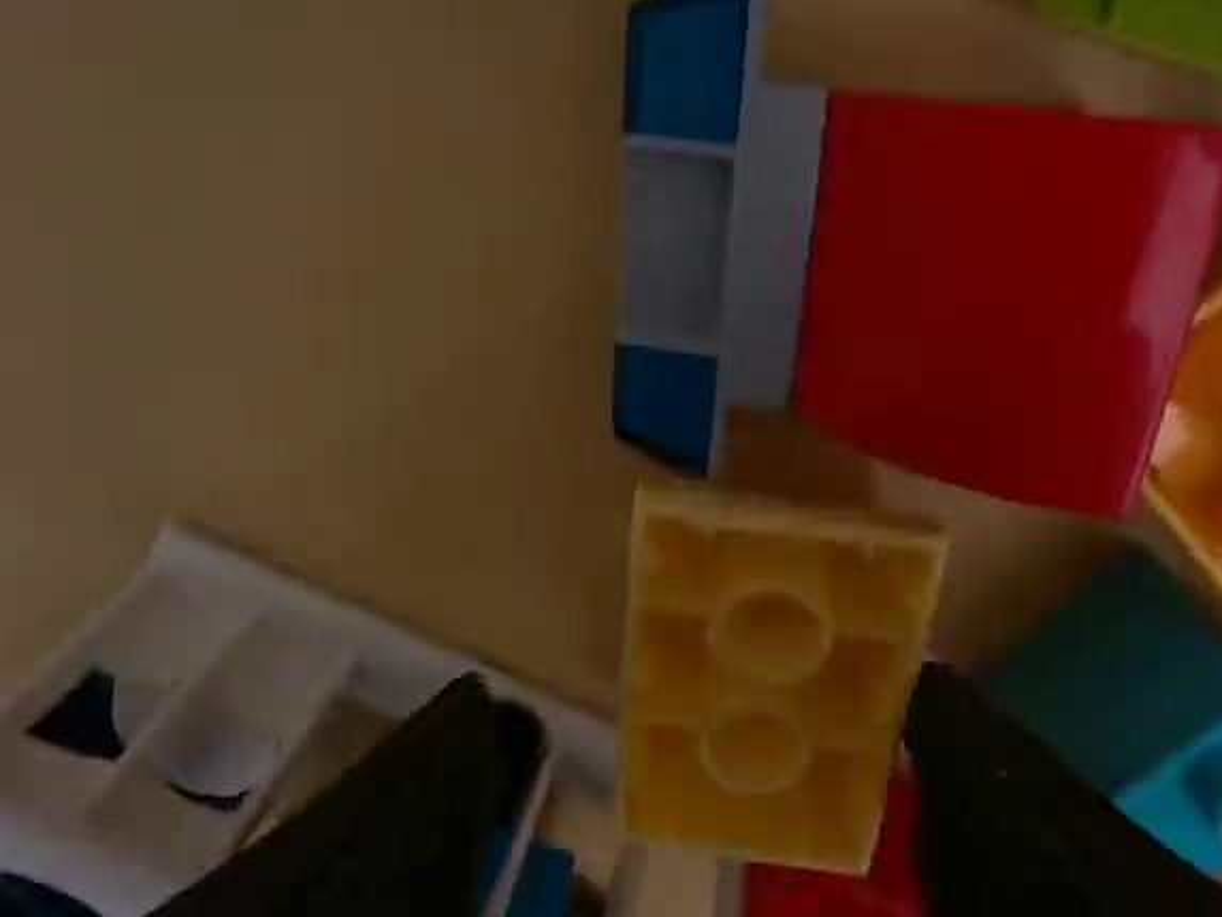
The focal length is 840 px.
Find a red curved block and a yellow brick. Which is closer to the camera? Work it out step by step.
Red curved block: pixel (1003, 286), depth ≈ 7.3 cm
Yellow brick: pixel (779, 694), depth ≈ 9.3 cm
Comparison: 7.3 < 9.3
Closer: red curved block
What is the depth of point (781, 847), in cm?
9.9
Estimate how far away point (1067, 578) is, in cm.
10.9
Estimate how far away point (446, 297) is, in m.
0.103
